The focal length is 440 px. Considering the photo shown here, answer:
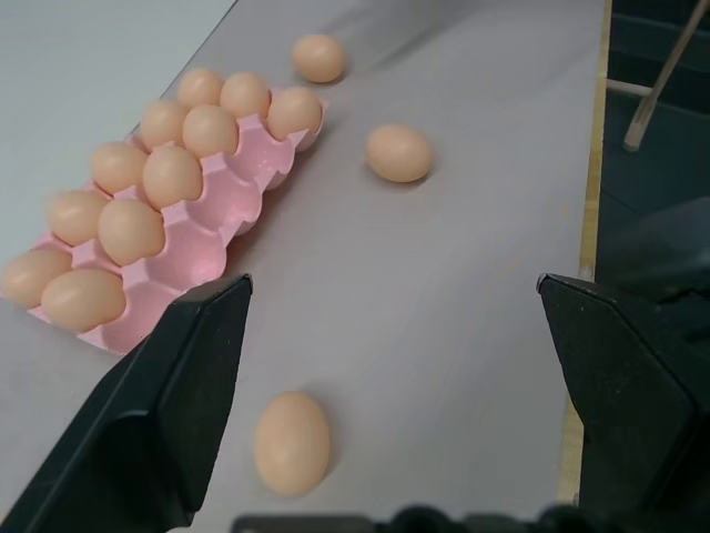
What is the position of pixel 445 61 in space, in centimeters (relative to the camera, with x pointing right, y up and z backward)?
(7.7, 17.5, -36.9)

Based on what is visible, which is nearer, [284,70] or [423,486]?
[423,486]

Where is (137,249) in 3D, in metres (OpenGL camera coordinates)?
(-0.132, 0.011, -0.265)

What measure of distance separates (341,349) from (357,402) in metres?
0.03

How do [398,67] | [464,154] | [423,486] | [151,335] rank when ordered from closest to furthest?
[151,335] < [423,486] < [464,154] < [398,67]

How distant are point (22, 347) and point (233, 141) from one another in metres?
0.19

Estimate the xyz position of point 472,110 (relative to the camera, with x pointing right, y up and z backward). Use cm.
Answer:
(9.0, 12.1, -33.3)

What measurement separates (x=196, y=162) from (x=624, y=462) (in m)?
0.29

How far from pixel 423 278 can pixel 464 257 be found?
0.095ft

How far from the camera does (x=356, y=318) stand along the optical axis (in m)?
0.25

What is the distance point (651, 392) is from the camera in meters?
0.07

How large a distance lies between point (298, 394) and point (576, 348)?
0.505 feet

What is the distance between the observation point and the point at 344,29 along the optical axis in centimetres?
41.2

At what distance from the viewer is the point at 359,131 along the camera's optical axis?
33.7cm

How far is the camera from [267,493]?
21.1 cm

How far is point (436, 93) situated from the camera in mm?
349

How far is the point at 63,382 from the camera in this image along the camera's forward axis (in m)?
0.26

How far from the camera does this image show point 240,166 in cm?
30.2

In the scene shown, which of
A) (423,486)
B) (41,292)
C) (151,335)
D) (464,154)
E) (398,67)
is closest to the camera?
(151,335)

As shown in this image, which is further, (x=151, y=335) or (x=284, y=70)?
(x=284, y=70)

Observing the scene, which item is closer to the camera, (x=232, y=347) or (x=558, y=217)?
(x=232, y=347)

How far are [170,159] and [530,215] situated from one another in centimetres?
23.5

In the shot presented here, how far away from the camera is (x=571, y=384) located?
0.09 meters
